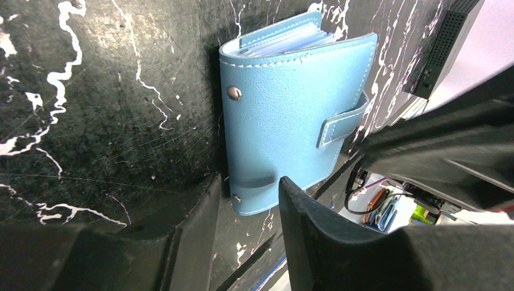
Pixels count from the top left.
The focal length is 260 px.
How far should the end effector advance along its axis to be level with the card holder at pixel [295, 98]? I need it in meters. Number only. 0.012
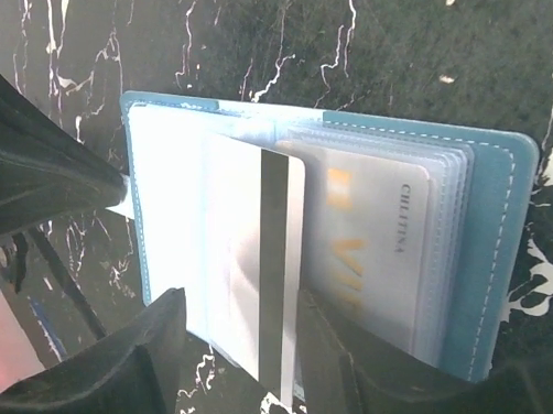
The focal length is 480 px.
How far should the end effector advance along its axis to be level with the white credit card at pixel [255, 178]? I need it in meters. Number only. 0.031
